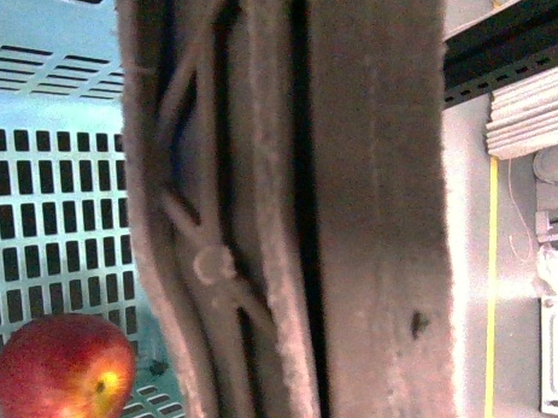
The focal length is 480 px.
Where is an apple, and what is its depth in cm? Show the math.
Position in the image: (63, 372)
Edge pixels: (4, 349), (121, 407)
Size in pixels = sqrt((121 - 4)^2 + (407 - 349)^2) = 131 px
True size ≈ 6.9 cm
Depth = focal length * true size / size in pixels = 480 * 6.9 / 131 = 25.3 cm
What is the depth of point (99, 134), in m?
0.313
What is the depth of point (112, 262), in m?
0.318
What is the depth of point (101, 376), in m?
0.247
